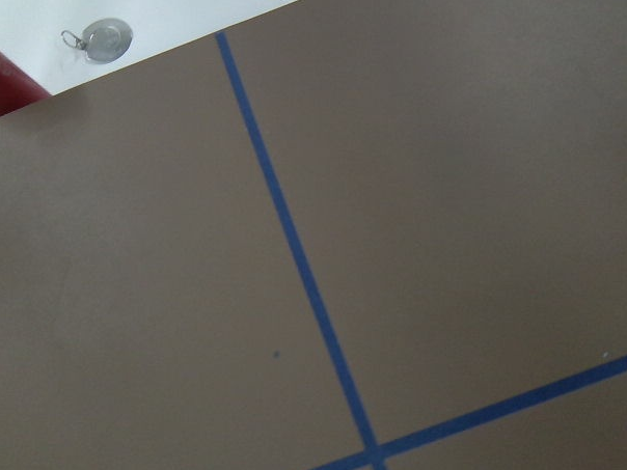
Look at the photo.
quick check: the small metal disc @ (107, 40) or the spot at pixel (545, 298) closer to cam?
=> The spot at pixel (545, 298)
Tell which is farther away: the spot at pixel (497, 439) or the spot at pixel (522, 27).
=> The spot at pixel (522, 27)
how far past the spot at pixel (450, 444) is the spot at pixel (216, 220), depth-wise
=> 6.9 centimetres
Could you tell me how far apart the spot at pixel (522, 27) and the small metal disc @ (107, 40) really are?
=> 46.5 centimetres
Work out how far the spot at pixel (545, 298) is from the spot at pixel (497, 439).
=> 10.8 centimetres
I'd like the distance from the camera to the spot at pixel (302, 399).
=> 36.4 centimetres
